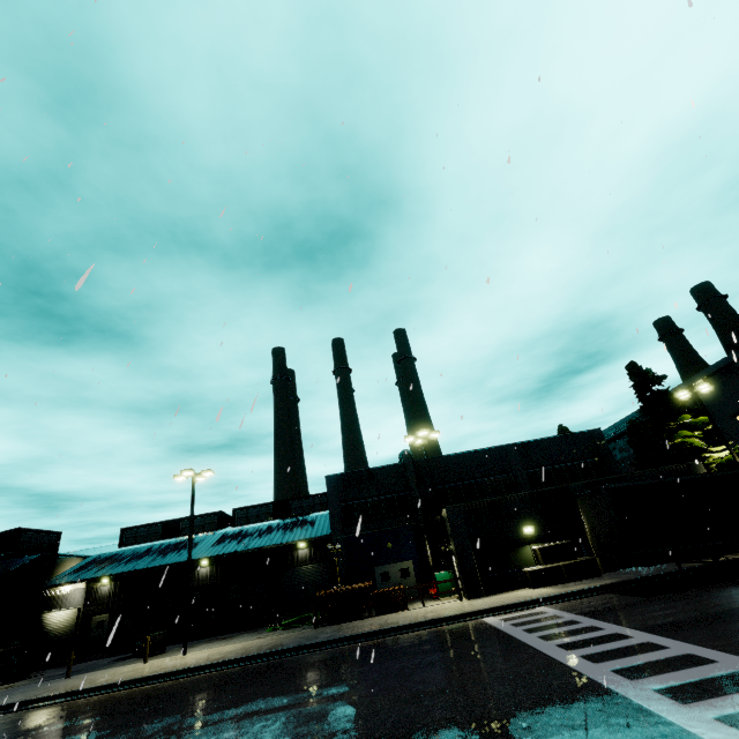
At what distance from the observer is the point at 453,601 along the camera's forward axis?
2122 cm

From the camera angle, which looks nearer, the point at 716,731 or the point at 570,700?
the point at 716,731

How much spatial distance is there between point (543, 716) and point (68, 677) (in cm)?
2528

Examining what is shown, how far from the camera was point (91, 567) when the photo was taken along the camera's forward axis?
107 ft

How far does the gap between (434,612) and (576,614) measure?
7289 millimetres

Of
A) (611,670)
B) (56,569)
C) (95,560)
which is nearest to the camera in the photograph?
(611,670)

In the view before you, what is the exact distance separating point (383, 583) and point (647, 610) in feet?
64.7

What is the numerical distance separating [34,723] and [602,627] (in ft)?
63.5

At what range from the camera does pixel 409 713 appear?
25.5 ft

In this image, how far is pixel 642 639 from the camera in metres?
9.64

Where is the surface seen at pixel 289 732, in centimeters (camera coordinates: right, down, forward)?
(-172, 780, 793)

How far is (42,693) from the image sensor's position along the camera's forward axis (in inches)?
657

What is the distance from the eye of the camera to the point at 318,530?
32.5 meters

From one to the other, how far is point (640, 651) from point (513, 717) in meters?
4.35

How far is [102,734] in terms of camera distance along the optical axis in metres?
10.2

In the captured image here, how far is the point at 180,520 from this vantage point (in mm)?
40438

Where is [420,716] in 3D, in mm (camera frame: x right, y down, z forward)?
(1043, 7043, 7500)

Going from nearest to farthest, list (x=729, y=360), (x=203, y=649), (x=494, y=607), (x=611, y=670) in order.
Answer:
(x=611, y=670)
(x=494, y=607)
(x=203, y=649)
(x=729, y=360)

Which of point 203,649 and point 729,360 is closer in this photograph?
point 203,649

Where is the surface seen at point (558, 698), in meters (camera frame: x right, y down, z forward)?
(3.66, 6.37, 7.16)

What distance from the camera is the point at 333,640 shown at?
1641cm

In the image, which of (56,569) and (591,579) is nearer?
(591,579)

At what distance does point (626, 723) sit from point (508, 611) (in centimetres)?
1198
